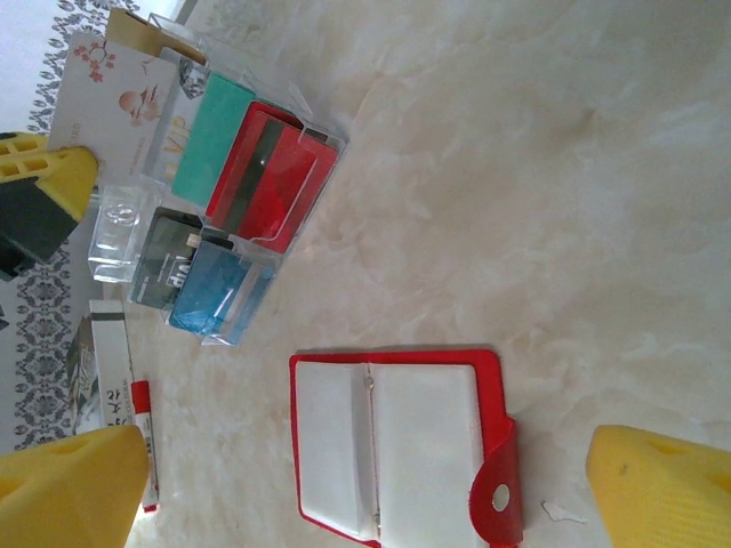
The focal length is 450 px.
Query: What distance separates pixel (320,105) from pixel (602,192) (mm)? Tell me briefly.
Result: They're about 197mm apart.
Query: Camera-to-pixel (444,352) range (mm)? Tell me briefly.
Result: Its depth is about 219mm.
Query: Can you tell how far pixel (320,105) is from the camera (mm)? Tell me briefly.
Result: Roughly 301mm from the viewpoint.
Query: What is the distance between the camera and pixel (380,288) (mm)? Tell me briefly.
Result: Somewhere near 254mm.
